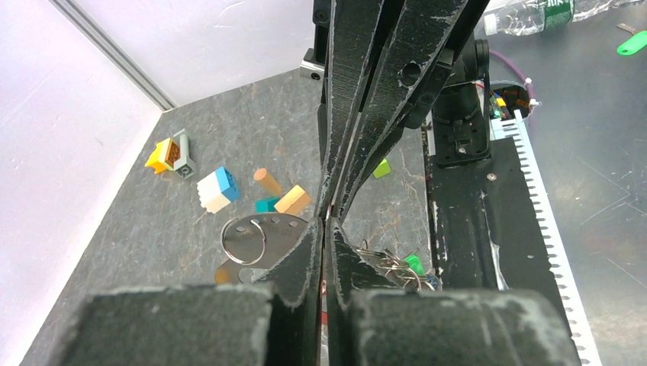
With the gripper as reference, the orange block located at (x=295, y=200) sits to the left.
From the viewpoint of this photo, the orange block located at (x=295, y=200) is 49.7 cm away.
